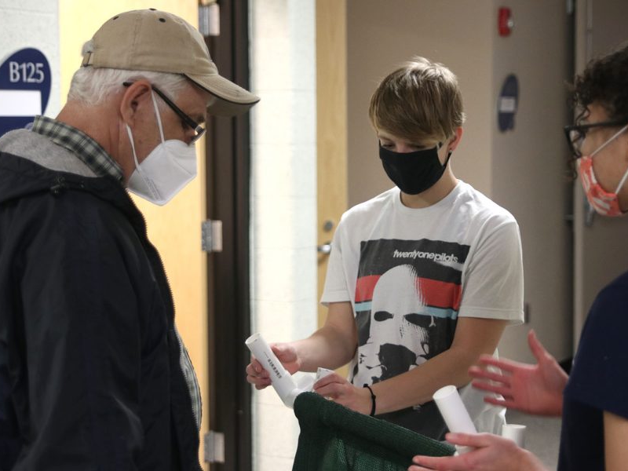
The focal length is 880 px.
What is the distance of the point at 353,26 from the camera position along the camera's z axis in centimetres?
485

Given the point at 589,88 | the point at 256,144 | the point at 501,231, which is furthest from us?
the point at 256,144

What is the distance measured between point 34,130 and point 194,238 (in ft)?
6.92

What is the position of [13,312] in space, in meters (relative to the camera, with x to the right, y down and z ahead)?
(-0.42, 0.11, 1.24)

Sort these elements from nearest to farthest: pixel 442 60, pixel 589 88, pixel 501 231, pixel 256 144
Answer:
pixel 589 88, pixel 501 231, pixel 256 144, pixel 442 60

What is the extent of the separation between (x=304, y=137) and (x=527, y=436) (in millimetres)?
2058

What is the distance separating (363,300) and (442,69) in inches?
20.8

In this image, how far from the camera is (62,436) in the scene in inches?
46.7

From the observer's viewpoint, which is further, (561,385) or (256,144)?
(256,144)

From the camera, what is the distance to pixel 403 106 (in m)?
1.83

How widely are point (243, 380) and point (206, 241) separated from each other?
22.3 inches

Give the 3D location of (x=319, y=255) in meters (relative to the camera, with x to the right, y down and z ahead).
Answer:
(0.02, 0.08, 3.63)

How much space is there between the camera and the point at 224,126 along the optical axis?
3422 millimetres

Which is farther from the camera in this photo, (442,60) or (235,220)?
(442,60)

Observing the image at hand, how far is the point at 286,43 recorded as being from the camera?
3.40 m

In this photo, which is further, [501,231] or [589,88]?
[501,231]

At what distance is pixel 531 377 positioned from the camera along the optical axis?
1398 millimetres

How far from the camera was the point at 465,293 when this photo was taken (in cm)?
179

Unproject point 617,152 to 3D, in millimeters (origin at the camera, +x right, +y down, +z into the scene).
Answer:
(394, -107, 1142)

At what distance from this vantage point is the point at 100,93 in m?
1.38

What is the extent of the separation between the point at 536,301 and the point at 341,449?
4071 mm

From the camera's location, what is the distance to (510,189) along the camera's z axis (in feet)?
16.1

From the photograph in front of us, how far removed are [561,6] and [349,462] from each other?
15.1 feet
